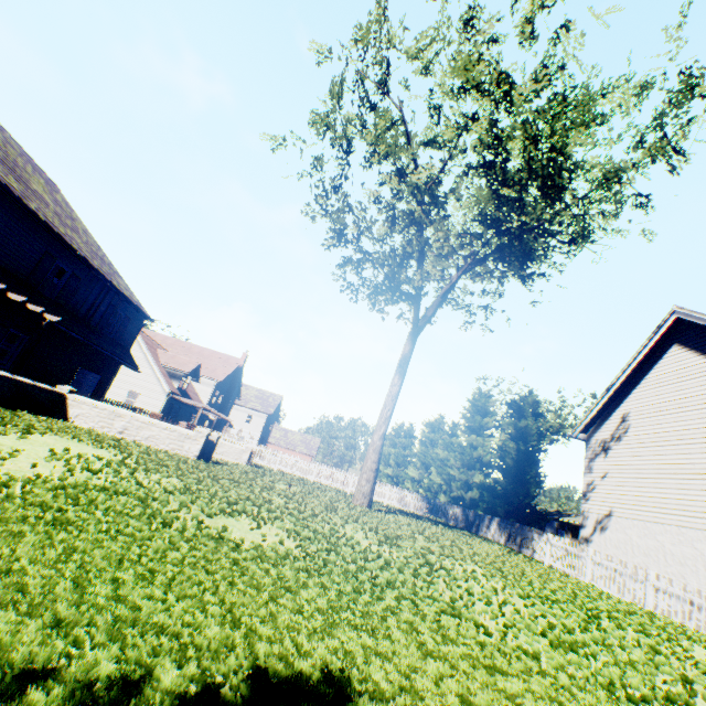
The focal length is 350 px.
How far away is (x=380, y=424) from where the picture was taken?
15.7m

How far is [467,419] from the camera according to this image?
1406 inches

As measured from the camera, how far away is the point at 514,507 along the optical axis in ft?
86.4

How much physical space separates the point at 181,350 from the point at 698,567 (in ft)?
154

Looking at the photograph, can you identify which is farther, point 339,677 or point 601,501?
point 601,501

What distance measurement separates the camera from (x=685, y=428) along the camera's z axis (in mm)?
12203

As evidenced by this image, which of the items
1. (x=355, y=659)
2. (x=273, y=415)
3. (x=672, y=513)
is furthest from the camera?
(x=273, y=415)

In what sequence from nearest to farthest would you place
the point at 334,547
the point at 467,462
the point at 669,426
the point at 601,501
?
the point at 334,547 < the point at 669,426 < the point at 601,501 < the point at 467,462

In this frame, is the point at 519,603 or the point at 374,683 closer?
the point at 374,683

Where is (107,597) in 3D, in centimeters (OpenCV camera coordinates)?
(-202, 201, 291)

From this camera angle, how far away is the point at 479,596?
5.66m

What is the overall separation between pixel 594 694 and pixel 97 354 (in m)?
24.3

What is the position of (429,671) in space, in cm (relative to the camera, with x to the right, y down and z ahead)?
(69, 288, 319)

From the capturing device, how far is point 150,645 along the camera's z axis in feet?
8.27

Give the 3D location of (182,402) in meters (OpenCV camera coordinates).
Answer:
(-16.02, 4.62, 33.19)

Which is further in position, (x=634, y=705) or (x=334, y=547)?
(x=334, y=547)

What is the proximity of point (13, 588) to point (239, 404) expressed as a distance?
5800cm

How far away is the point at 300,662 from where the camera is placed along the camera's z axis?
9.18ft

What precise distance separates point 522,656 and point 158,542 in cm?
434

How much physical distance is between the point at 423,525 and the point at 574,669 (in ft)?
36.1

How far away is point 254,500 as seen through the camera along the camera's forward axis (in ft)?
24.6

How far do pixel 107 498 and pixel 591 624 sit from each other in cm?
770

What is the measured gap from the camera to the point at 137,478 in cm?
652
